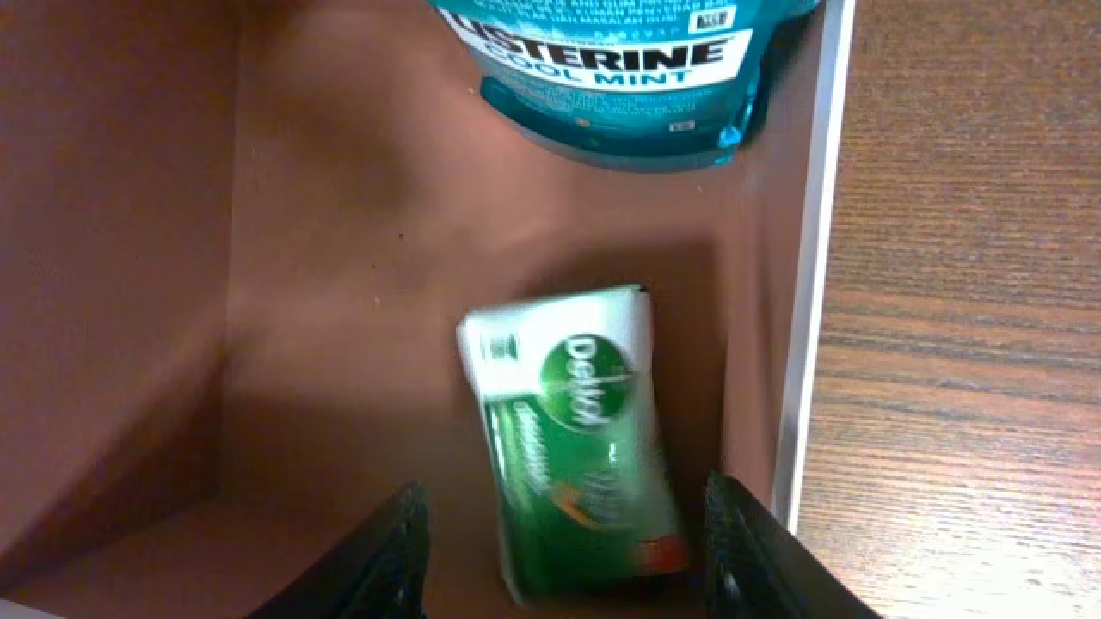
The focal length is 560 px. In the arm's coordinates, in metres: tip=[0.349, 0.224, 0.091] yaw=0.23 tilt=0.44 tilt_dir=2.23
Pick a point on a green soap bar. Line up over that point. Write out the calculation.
Green soap bar: at (556, 351)
Going straight down, the gripper lands at: (596, 412)
Error right in the picture ≈ -0.012 m
Error up in the picture ≈ 0.019 m
Picture right, in the arm's axes = (cos(yaw), sin(yaw)) = (cos(0.23), sin(0.23)) = (0.974, 0.228)
Picture up, in the arm's axes = (-sin(yaw), cos(yaw)) = (-0.228, 0.974)
Move = error right · picture right + error up · picture up = -0.012 · (0.974, 0.228) + 0.019 · (-0.228, 0.974) = (-0.016, 0.016) m
Target = tip + move = (0.349, 0.224) + (-0.016, 0.016) = (0.333, 0.240) m
Length of the move = √((-0.016)² + 0.016²) = 0.023 m
Lined up already (within 0.02 m)? 0.023 ≥ 0.02, so no
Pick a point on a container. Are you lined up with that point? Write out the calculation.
Container: at (277, 200)
Going straight down, the gripper lands at: (596, 412)
Error right in the picture ≈ -0.127 m
Error up in the picture ≈ 0.073 m
Picture right, in the arm's axes = (cos(yaw), sin(yaw)) = (cos(0.23), sin(0.23)) = (0.974, 0.228)
Picture up, in the arm's axes = (-sin(yaw), cos(yaw)) = (-0.228, 0.974)
Move = error right · picture right + error up · picture up = -0.127 · (0.974, 0.228) + 0.073 · (-0.228, 0.974) = (-0.140, 0.042) m
Target = tip + move = (0.349, 0.224) + (-0.140, 0.042) = (0.209, 0.266) m
Length of the move = √((-0.140)² + 0.042²) = 0.146 m
Lined up (within 0.02 m)? 0.146 ≥ 0.02, so no
